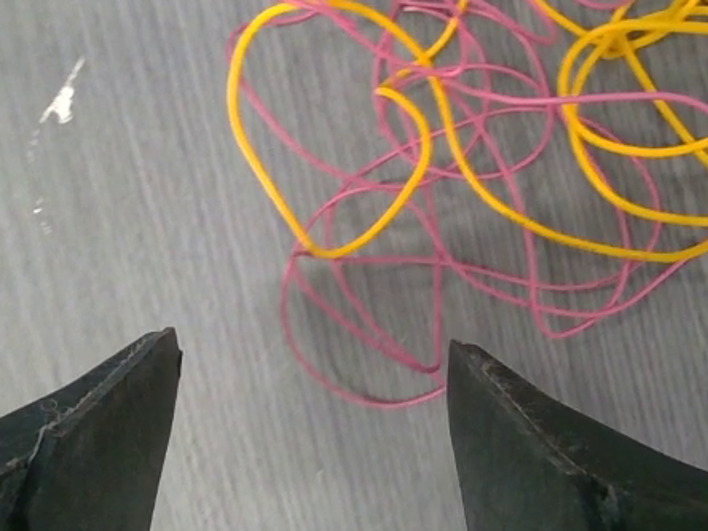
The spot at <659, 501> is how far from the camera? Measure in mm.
About 63 mm
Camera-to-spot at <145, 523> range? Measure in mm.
About 122 mm
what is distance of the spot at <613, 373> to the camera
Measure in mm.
About 169 mm
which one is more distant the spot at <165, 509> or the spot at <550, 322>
The spot at <165, 509>
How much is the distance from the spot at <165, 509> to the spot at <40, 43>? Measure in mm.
About 147 mm
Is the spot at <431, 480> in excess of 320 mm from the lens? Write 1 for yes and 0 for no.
0
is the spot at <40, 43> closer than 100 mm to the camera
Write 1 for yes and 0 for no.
0
